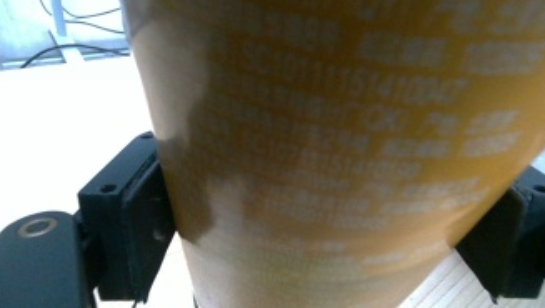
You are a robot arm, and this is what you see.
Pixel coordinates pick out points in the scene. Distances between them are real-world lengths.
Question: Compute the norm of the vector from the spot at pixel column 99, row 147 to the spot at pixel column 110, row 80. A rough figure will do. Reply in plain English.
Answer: I'd say 11 cm.

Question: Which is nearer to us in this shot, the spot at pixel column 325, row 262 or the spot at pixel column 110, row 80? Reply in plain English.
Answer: The spot at pixel column 325, row 262 is nearer.

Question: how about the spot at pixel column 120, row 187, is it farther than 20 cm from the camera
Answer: no

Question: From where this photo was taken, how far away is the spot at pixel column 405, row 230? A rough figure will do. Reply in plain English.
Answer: I'd say 6 cm.

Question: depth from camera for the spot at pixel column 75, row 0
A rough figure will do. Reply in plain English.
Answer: Approximately 200 cm.

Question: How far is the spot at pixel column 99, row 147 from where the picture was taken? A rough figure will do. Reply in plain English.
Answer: 31 cm, roughly.

